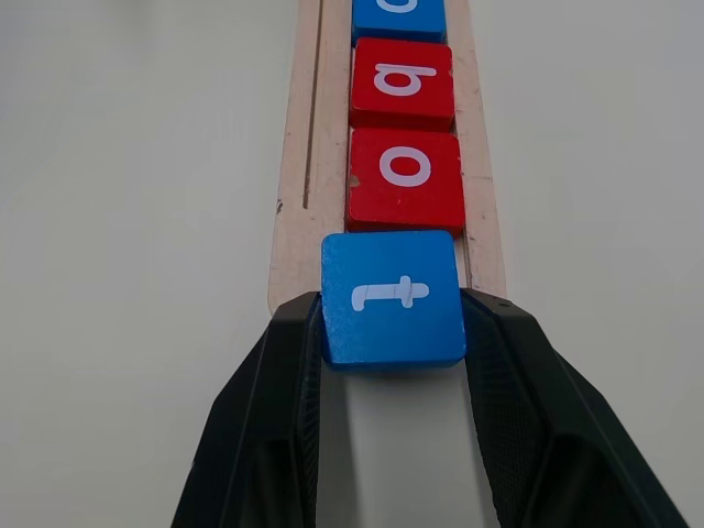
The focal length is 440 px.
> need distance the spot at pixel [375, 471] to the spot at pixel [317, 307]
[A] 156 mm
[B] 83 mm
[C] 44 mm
[C]
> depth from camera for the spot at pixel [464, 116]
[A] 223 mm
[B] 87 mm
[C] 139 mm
[C]
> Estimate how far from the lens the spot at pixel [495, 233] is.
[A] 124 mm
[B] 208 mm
[A]
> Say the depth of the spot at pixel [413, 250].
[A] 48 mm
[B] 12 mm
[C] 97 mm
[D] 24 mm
[C]
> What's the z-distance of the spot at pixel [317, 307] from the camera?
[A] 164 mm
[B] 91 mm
[B]
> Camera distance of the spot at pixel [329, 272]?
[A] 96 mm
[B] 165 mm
[A]
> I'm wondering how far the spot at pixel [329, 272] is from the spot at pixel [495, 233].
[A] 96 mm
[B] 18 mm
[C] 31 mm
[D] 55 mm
[D]
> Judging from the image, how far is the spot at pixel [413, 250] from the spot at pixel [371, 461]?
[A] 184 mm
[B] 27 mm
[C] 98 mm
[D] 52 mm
[D]
